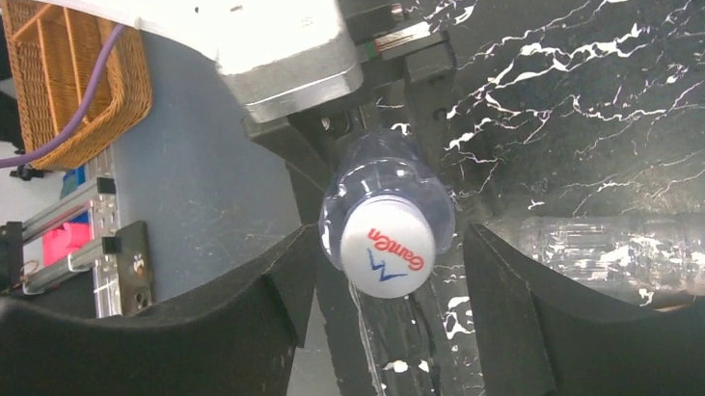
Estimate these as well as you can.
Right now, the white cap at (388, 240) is 0.5 in from the gripper tips.
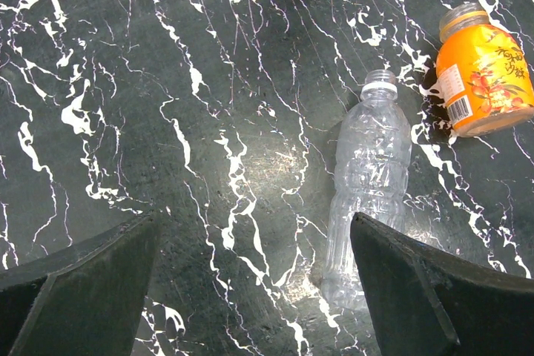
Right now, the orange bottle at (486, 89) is 9.7 in from the gripper tips.
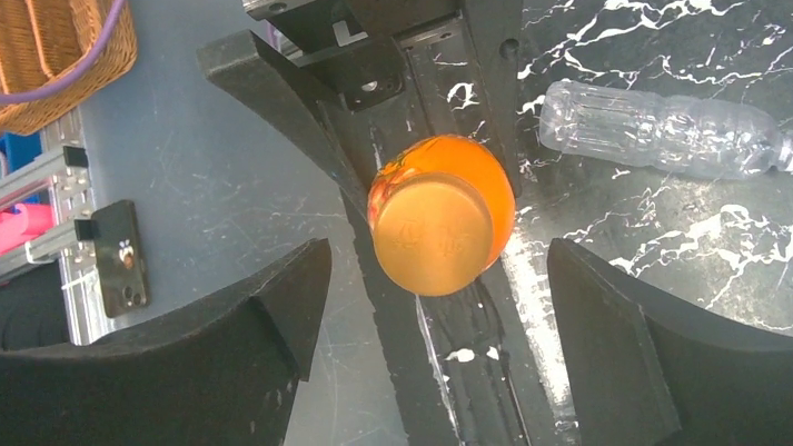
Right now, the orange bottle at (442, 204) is 0.6 in from the gripper tips.
